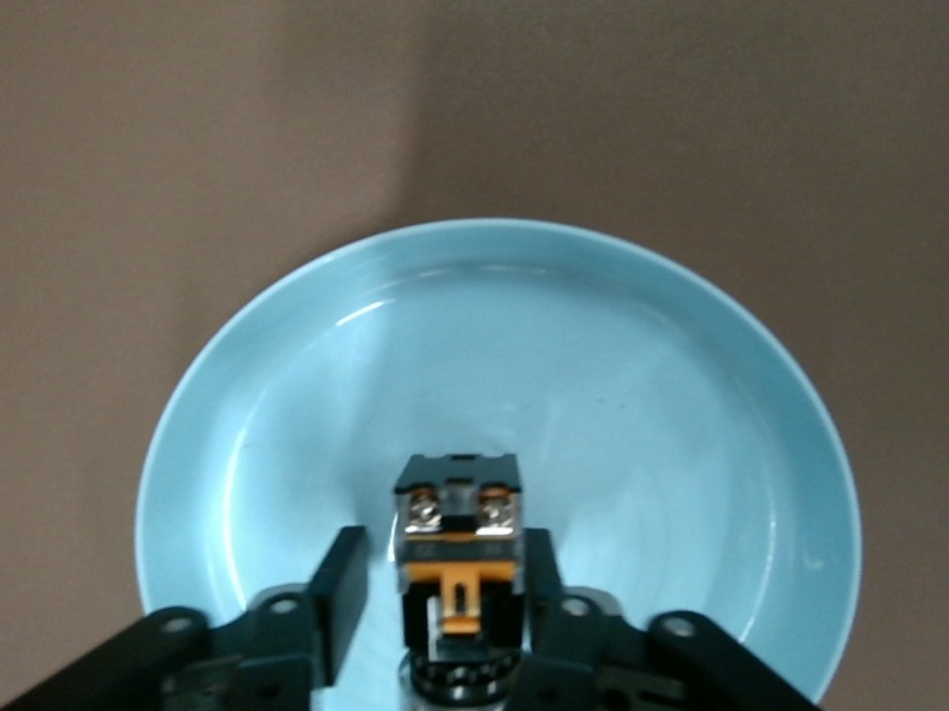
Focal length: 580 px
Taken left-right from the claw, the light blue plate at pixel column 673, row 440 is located 6.0 centimetres right.
